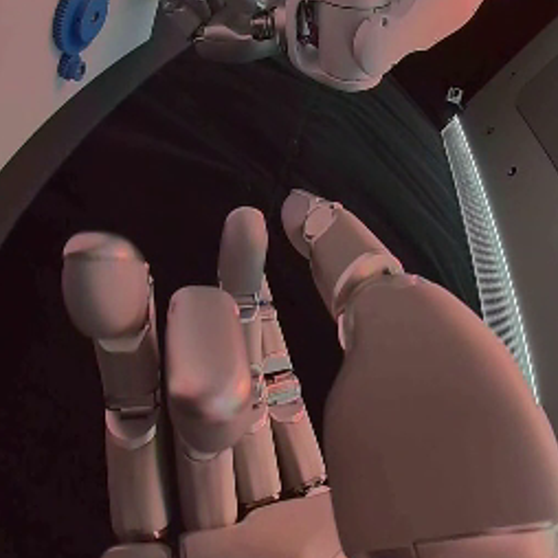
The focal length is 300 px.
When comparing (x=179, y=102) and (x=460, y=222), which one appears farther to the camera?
(x=460, y=222)

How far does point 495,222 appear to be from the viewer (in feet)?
5.298

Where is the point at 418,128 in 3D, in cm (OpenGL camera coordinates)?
(107.4, 99.8, -210.7)

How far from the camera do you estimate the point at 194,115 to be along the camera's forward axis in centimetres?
91.1

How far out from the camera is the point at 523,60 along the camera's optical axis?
1747 millimetres

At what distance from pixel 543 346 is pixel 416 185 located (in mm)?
1014

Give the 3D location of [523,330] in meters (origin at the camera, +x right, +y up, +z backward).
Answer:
(1.257, -0.186, -1.178)

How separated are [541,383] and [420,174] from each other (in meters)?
1.225

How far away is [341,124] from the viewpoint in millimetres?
1409

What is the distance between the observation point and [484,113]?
2.075 metres

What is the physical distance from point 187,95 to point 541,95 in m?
2.322

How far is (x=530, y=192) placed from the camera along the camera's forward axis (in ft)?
4.575

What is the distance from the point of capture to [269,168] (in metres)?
0.985

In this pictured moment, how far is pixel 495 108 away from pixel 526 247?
126.6 cm

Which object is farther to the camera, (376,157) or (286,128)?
(376,157)

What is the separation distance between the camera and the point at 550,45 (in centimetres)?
148.5

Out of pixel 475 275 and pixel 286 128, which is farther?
pixel 475 275

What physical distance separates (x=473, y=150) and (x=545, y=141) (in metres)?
0.728

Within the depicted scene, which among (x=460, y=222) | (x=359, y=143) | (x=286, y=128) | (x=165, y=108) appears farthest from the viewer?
(x=460, y=222)

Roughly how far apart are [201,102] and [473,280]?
165.4 centimetres

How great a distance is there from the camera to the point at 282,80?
1284 mm

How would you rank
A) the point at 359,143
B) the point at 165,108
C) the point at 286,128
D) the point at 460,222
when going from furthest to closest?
the point at 460,222 → the point at 359,143 → the point at 286,128 → the point at 165,108

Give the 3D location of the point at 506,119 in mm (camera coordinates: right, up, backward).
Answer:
(1729, 1082, -1788)
